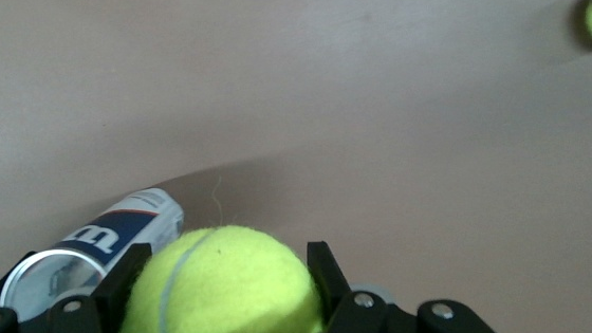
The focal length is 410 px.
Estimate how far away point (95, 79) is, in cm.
44.4
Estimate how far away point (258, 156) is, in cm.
45.3
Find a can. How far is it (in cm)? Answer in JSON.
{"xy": [69, 270], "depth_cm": 27.9}
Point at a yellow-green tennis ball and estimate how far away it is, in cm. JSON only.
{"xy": [226, 294], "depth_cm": 11.4}
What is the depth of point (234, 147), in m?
0.452
